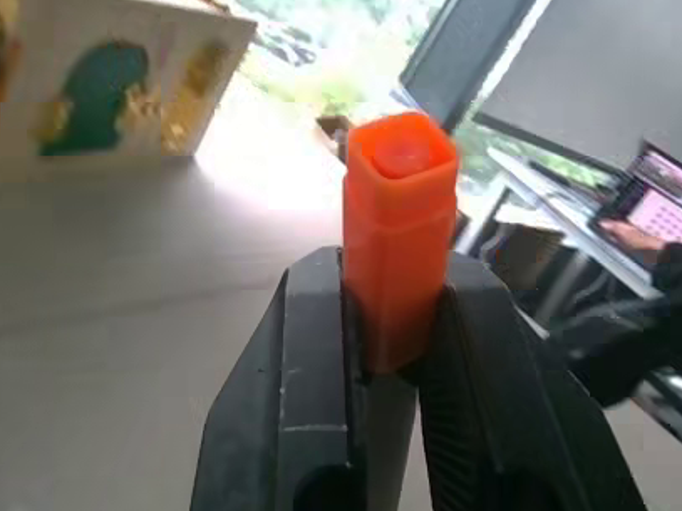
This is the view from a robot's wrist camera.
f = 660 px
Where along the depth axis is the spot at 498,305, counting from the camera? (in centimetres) 7.9 centimetres
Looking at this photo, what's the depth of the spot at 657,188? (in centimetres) 143.8 centimetres
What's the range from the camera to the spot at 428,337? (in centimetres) 8.4 centimetres
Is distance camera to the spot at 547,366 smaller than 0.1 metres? Yes
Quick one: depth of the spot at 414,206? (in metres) 0.072 metres
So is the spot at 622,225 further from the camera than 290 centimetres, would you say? No
